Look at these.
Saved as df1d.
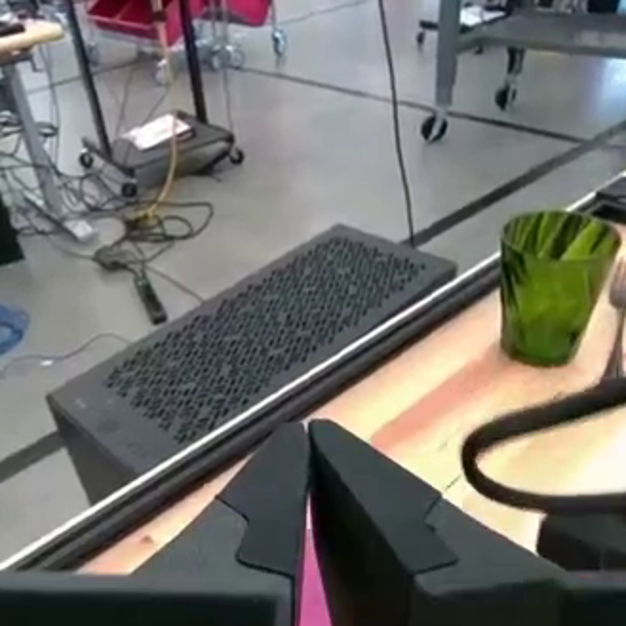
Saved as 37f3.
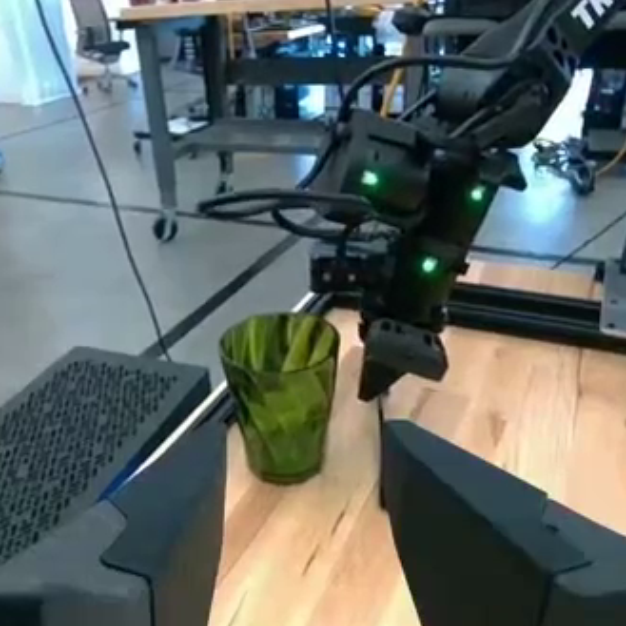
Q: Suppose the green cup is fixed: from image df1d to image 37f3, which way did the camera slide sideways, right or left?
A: Right
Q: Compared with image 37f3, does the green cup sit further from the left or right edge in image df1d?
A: Left
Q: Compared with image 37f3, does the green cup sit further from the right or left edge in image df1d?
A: Left
